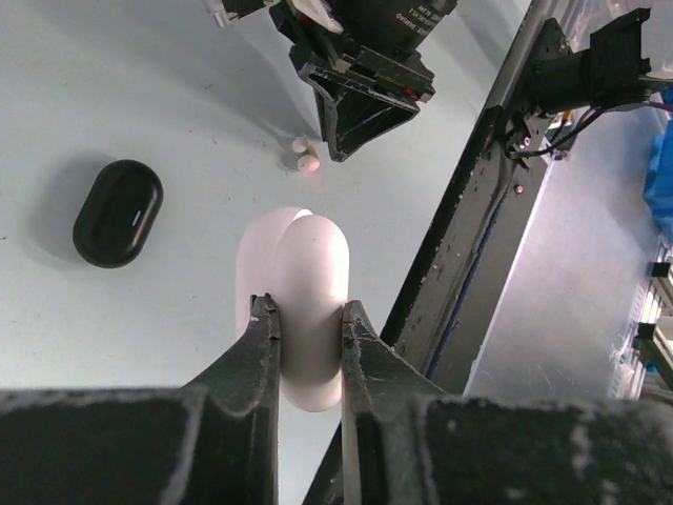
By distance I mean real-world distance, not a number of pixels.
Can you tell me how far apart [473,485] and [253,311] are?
0.345 feet

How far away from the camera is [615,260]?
0.717 meters

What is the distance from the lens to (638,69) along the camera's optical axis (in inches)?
17.07

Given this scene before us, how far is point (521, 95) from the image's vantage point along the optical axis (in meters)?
0.537

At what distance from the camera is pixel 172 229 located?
0.989ft

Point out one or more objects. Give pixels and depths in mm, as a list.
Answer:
- white case (294,253): 134 mm

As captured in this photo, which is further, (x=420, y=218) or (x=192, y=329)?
(x=420, y=218)

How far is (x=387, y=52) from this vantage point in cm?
26.4

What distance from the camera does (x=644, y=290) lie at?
31.03 inches

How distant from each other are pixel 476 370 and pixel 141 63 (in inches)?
17.00

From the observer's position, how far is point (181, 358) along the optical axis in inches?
12.03

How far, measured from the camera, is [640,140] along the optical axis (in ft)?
2.532

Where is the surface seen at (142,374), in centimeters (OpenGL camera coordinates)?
(-12.6, -7.9, -28.9)

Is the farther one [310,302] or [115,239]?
[115,239]

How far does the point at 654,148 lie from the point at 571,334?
1.362ft

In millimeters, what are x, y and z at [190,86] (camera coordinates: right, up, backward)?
(-100, 114, -307)

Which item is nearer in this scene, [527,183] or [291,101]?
[291,101]

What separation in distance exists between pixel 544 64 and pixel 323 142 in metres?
0.333
